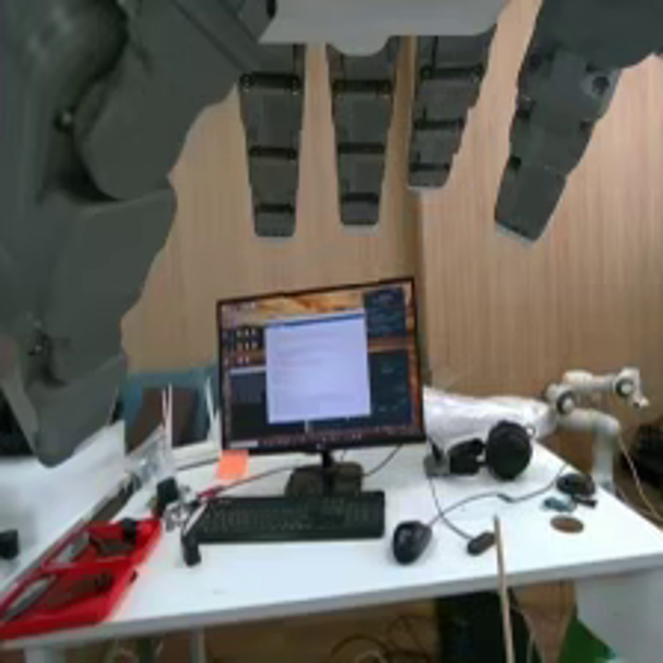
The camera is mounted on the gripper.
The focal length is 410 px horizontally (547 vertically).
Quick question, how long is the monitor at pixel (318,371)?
52.5cm
